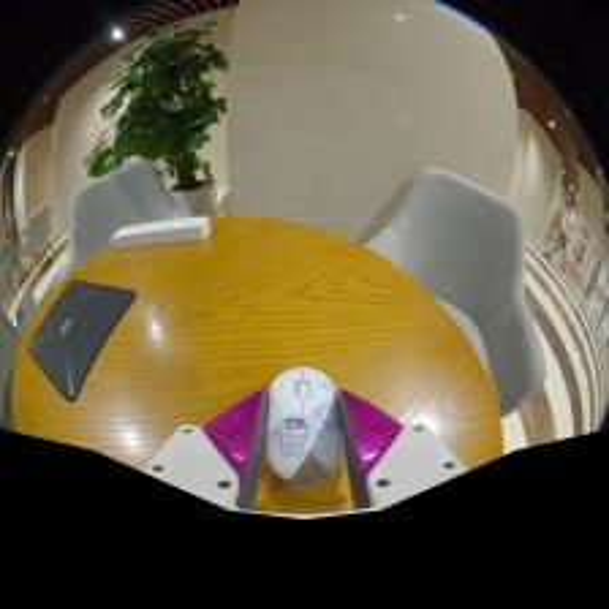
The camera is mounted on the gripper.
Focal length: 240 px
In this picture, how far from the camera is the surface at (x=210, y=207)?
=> 1676 mm
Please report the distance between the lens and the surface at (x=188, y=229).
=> 383 mm
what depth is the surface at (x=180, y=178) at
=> 1386 mm
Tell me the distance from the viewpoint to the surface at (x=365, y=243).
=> 1016 mm
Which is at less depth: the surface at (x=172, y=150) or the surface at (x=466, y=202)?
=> the surface at (x=466, y=202)
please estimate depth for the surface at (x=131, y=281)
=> 308 mm
